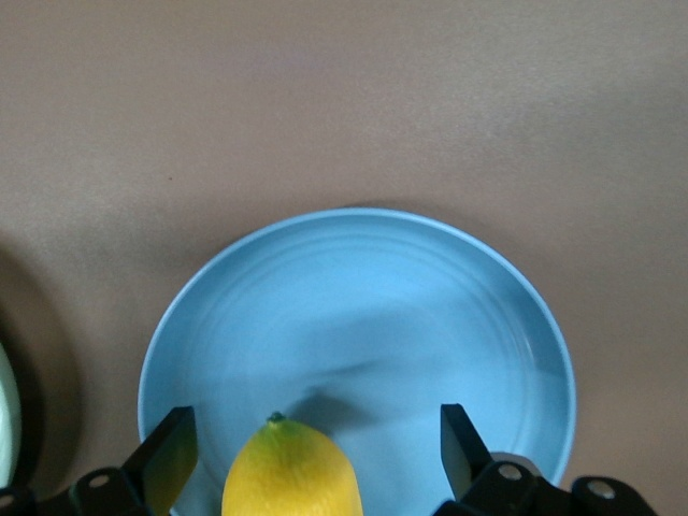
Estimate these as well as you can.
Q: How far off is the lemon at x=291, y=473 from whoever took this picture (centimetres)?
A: 16.6 cm
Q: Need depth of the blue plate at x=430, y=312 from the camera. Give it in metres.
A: 0.198 m
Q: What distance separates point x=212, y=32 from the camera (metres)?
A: 0.180 m
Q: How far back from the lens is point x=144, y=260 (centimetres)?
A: 19.9 cm
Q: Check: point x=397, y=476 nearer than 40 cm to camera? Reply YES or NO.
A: YES
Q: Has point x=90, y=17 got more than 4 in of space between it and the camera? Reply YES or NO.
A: YES
